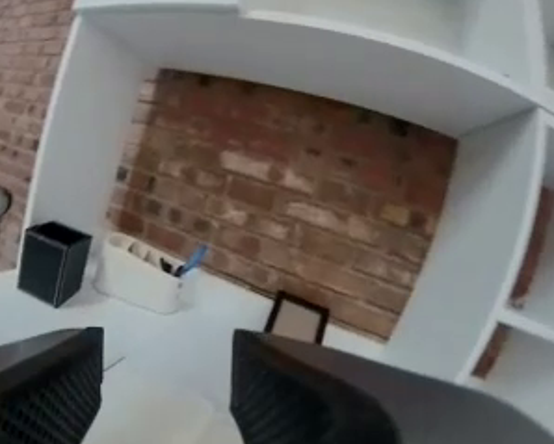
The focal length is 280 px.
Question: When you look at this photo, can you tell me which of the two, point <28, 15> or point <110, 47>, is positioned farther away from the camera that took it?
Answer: point <28, 15>

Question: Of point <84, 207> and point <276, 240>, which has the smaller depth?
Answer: point <84, 207>

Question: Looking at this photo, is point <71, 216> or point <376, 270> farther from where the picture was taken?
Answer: point <376, 270>

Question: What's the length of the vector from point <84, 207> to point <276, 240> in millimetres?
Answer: 434

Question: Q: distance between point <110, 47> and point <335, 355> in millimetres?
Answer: 595

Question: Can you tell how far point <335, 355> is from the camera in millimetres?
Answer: 83

